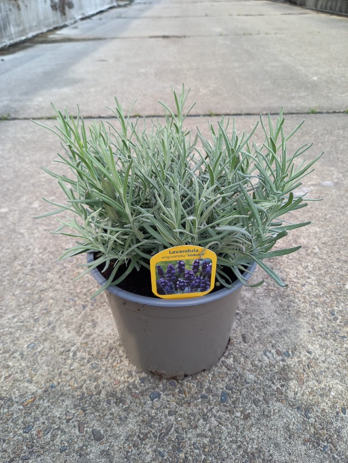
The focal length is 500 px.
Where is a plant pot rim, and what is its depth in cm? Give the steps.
Position in the image: (163, 301)
Endpoints: (94, 277), (239, 287)
Apparent span = sqrt((239 - 94)^2 + (287 - 277)^2) = 145 px
Real span: about 16.7 cm
Distance from the camera = focal length * real span / apparent span = 500 * 16.7 / 145 = 57.6 cm
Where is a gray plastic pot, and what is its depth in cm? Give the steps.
Position in the image: (173, 328)
Endpoints: (116, 323), (229, 332)
Apparent span = sqrt((229 - 116)^2 + (332 - 323)^2) = 113 px
Real span: about 14.1 cm
Distance from the camera = focal length * real span / apparent span = 500 * 14.1 / 113 = 62.4 cm
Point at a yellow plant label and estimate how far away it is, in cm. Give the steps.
Position in the image: (182, 272)
Endpoints: (151, 278), (215, 266)
Apparent span = sqrt((215 - 151)^2 + (278 - 266)^2) = 65 px
Real span: about 7.2 cm
Distance from the camera = focal length * real span / apparent span = 500 * 7.2 / 65 = 55.4 cm
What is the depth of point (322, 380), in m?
0.665
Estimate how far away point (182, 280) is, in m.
0.552
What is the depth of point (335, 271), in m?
0.837
